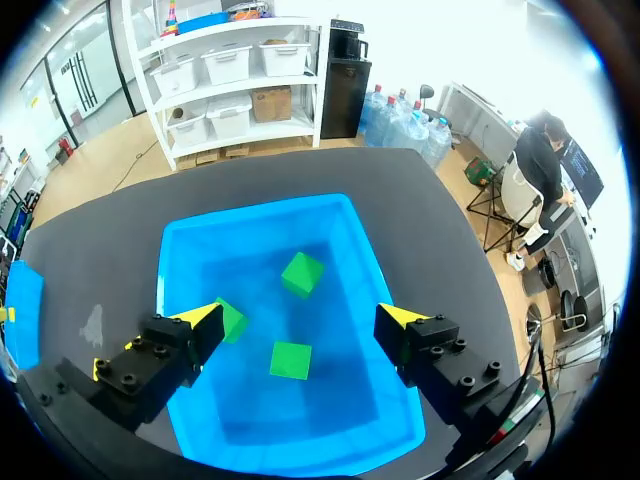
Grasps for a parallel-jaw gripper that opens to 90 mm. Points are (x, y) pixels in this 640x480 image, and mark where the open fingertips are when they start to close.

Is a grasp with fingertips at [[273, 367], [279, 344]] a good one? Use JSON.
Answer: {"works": false, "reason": "too_narrow"}

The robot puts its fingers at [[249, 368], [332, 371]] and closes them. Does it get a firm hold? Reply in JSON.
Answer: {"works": true}

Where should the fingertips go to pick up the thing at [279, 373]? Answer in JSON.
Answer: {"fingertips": [[263, 356], [321, 361]]}

